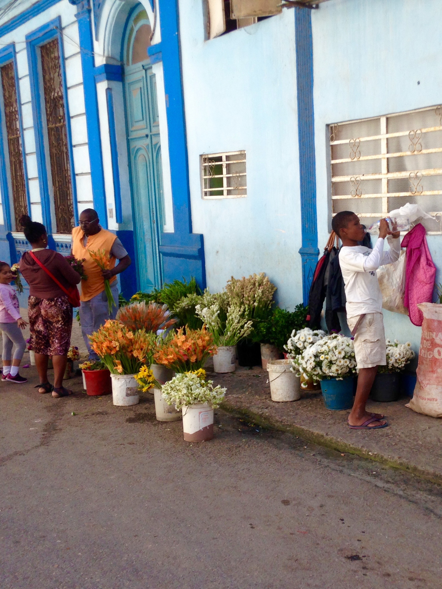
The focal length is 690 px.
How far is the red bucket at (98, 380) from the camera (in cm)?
657.4
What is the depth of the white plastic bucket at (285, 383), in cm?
590.2
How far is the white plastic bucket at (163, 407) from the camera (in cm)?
570.3
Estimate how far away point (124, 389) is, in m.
6.156
